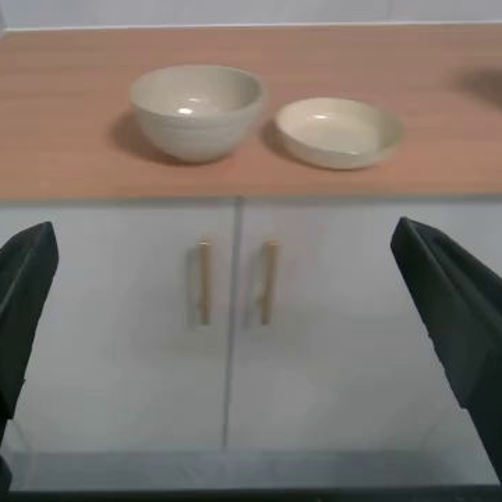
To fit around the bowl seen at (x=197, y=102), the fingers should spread 120 millimeters.
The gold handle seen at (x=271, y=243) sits 531 millimeters from the camera.
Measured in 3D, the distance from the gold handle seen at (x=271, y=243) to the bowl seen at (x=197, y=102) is 186 millimeters.
